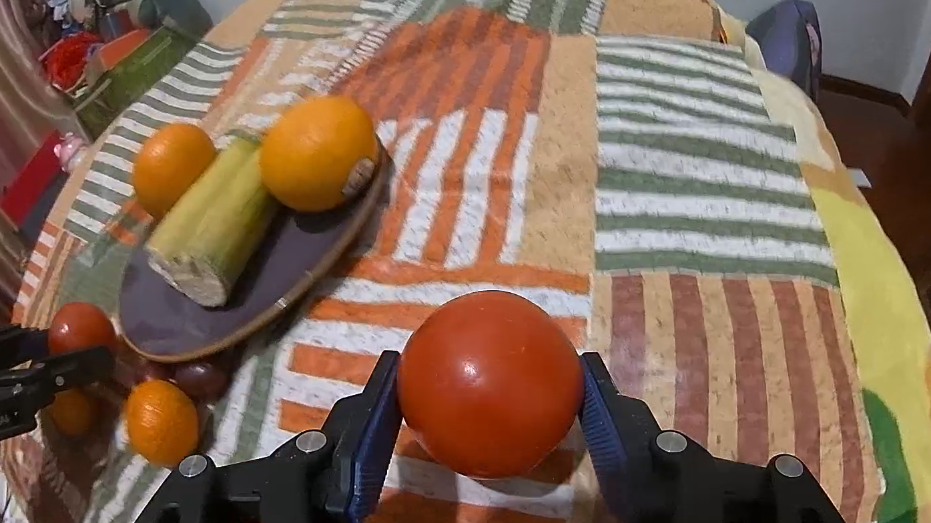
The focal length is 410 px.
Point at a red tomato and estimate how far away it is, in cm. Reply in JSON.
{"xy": [490, 382], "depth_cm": 8.8}
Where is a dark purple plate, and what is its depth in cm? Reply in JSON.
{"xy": [163, 325], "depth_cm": 16.8}
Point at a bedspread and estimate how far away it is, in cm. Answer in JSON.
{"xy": [597, 151], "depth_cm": 19.3}
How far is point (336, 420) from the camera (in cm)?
8.4
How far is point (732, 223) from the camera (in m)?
0.171
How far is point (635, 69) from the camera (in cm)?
24.7
